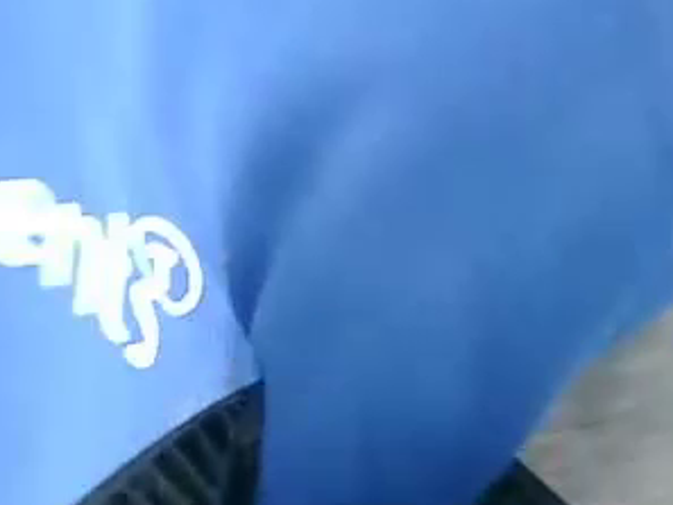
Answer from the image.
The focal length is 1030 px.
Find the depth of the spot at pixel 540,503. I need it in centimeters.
Maybe 10.8 cm.
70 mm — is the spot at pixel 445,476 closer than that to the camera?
No.
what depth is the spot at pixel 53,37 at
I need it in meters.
I'd estimate 0.168 m.
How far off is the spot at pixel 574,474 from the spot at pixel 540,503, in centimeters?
They're about 10.0 cm apart.
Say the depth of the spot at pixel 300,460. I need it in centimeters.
Approximately 12.5 cm.
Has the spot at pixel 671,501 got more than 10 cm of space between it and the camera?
Yes.
